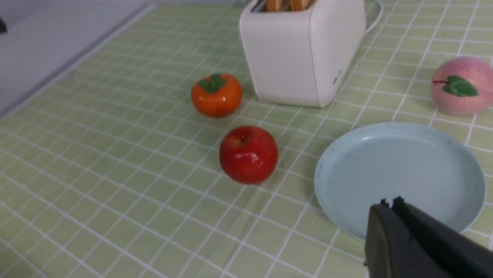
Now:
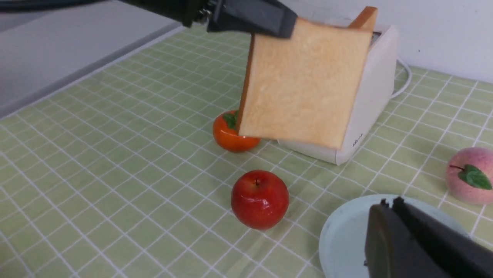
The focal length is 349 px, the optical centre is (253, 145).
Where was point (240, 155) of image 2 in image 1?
[224, 119]
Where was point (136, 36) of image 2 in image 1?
[101, 26]
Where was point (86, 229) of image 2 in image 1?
[85, 219]
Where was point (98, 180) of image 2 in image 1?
[88, 171]
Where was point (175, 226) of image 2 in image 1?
[171, 198]
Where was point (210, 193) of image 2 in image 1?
[201, 160]
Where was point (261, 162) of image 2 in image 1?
[246, 121]
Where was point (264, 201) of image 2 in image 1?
[252, 154]
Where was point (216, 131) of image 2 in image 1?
[195, 100]
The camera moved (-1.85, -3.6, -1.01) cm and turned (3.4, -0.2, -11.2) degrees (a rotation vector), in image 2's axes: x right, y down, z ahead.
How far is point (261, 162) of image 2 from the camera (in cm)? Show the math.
Same point in image 1: (246, 121)
Lens distortion: small
Corrected for the turn = (246, 121) rotated by (-3.4, 0.2, 11.2) degrees = (250, 141)
Disparity in y = 141 - 162 = -21 px
Pixels from centre = 141 - 145 = -4 px
Depth = (focal length × move down - pixels from centre × move ahead) / disparity = (349 × (-3.6) - (-4) × (-1.01)) / (-21) = (-1256.4 - 4.04) / (-21) = -1260.44 / (-21) = 60.0 cm
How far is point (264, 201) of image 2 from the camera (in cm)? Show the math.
Same point in image 1: (252, 154)
Lens distortion: small
Corrected for the turn = (252, 154) rotated by (-3.4, 0.2, 11.2) degrees = (249, 174)
Disparity in y = 174 - 201 = -27 px
Pixels from centre = 174 - 145 = 29 px
Depth = (focal length × move down - pixels from centre × move ahead) / disparity = (349 × (-3.6) - 29 × (-1.01)) / (-27) = (-1256.4 - (-29.29)) / (-27) = -1227.11 / (-27) = 45.4 cm
